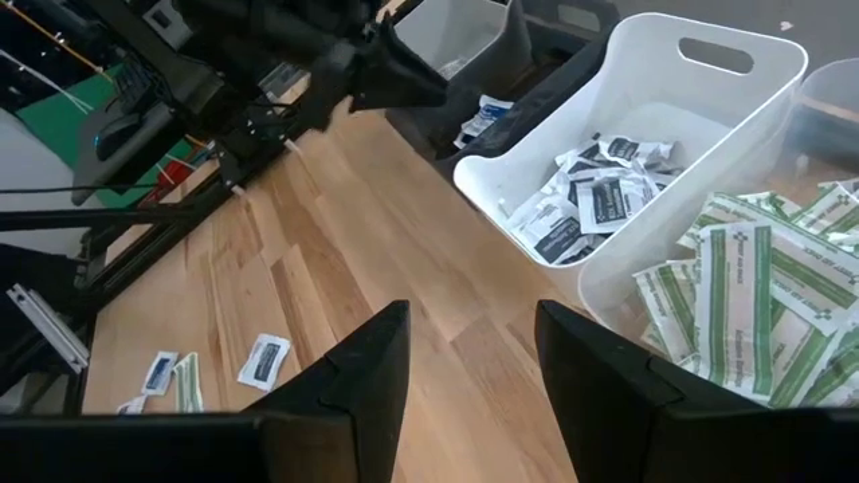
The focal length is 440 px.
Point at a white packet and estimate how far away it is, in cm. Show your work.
Location: (258, 374)
Endpoints: (254, 385), (274, 337)
Size in the image = √((274 − 254)² + (385 − 337)²) = 52 px
True size ≈ 5.0 cm
Depth = focal length × true size ÷ size in the image = 440 × 5.0 ÷ 52 = 42.3 cm
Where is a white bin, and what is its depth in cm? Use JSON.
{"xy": [661, 95], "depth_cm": 35.8}
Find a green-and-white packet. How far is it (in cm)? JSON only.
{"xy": [732, 301], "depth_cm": 22.2}
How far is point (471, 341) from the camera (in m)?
0.338
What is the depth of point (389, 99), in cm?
34.6
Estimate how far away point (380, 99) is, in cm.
34.3
